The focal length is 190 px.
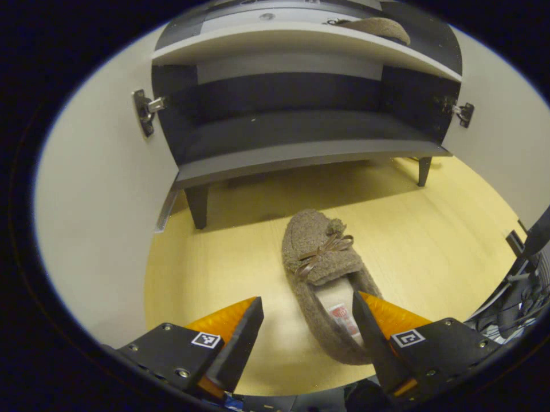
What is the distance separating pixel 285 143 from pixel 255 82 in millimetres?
239

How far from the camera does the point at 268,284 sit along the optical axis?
0.693ft

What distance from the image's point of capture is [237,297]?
0.660 ft

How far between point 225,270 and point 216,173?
146 mm

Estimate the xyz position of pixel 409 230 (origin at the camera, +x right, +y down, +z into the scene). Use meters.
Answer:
(0.215, 0.046, 0.234)

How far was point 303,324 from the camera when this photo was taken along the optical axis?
0.546ft

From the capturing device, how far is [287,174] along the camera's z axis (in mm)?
373

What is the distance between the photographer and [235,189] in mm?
356

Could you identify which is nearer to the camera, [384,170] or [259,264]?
[259,264]

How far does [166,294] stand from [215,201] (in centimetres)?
21.1

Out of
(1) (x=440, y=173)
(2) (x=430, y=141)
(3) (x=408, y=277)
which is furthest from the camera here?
(1) (x=440, y=173)

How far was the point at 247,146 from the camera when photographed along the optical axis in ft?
0.768

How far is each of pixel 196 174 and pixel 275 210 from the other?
0.490 feet

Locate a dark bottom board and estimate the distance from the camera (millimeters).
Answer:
[301, 154], 204 millimeters

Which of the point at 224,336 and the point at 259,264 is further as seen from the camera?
the point at 259,264

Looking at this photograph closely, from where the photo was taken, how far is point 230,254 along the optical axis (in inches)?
9.84

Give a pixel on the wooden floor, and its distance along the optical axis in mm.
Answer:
[439,252], 192 mm

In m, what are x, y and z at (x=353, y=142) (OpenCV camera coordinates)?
(0.105, -0.101, 0.222)

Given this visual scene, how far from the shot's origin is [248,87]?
0.322 metres
